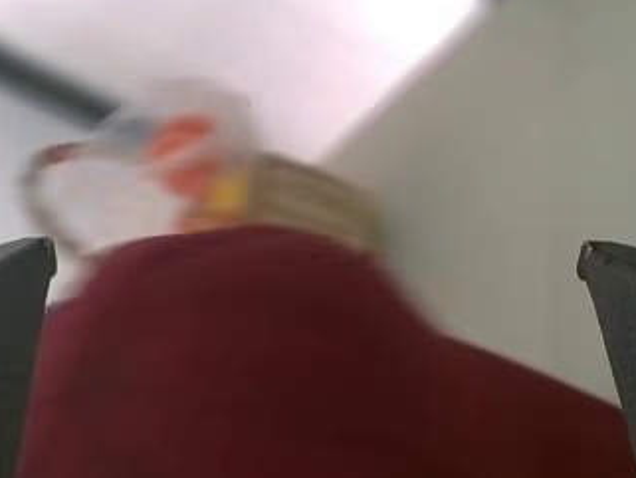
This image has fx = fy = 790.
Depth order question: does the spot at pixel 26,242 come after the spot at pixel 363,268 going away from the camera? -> No
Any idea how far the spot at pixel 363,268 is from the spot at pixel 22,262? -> ~6cm
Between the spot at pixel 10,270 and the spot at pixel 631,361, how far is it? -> ~7cm
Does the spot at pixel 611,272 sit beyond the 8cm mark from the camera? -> Yes
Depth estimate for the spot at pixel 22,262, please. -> ~9cm
